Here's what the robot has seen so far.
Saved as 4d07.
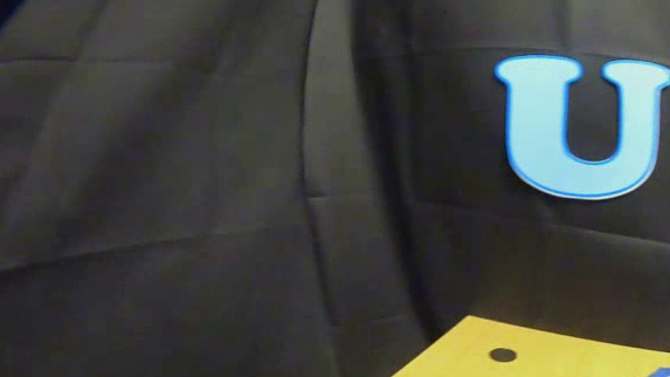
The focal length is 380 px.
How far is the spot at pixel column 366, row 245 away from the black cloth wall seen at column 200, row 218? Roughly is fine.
0.16m

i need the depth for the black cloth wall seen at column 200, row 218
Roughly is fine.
0.33m

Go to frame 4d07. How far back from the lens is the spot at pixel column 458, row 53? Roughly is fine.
0.29m

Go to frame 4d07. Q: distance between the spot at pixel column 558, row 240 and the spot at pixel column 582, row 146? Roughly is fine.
0.09m

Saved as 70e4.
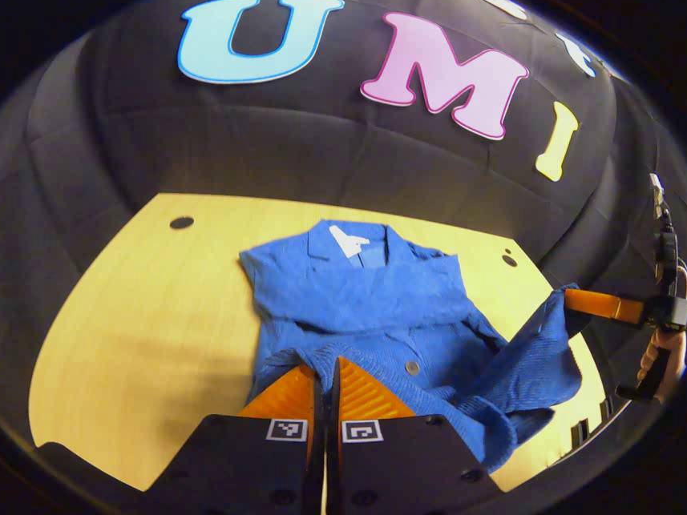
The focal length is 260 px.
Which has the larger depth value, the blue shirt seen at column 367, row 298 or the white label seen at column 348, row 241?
the white label

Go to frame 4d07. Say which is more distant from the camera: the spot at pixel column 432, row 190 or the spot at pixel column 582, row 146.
the spot at pixel column 432, row 190

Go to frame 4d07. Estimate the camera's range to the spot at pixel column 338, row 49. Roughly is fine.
0.35m

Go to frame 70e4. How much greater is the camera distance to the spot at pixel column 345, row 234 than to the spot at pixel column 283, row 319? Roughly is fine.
0.20m

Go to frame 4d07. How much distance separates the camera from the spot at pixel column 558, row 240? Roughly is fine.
0.25m

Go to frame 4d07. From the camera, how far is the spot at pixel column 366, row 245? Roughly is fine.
0.35m

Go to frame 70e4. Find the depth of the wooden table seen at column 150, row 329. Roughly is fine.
0.26m

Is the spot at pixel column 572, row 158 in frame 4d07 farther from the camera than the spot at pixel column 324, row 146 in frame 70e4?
no

